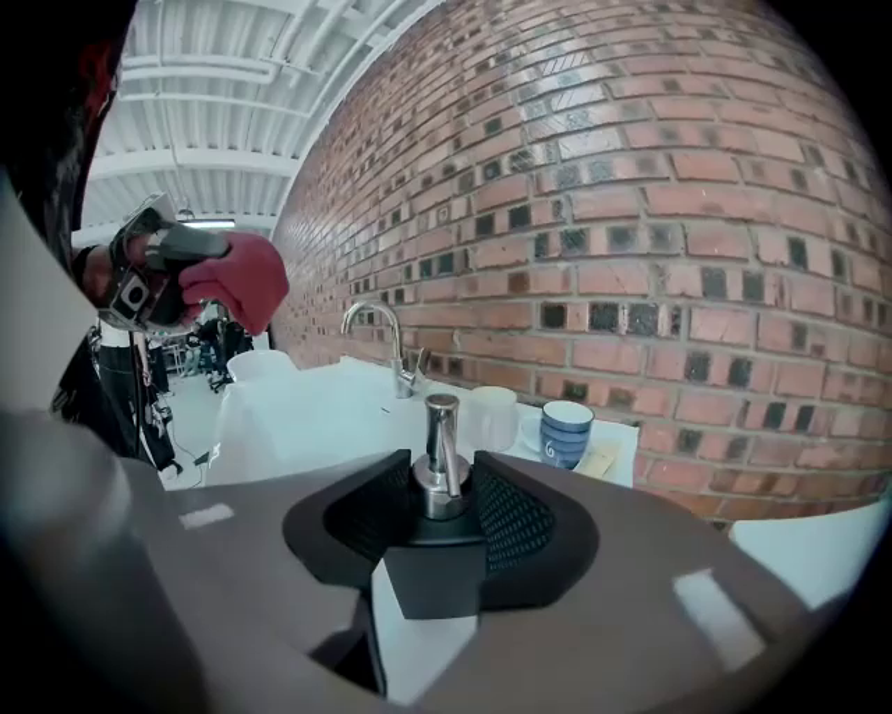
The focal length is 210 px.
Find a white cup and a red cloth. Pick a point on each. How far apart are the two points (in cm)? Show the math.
White cup: at (491, 423), depth ≈ 33.2 cm
Red cloth: at (252, 271), depth ≈ 16.4 cm
Offset in the image plane ≈ 33.9 cm
Depth offset = 33.2 − 16.4 = 16.8 cm
Total distance = √(offset in the image plane² + depth offset²) = √(33.9² + 16.8²) = 37.8 cm
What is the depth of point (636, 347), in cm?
26.0
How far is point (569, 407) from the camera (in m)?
0.29
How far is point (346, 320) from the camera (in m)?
0.44
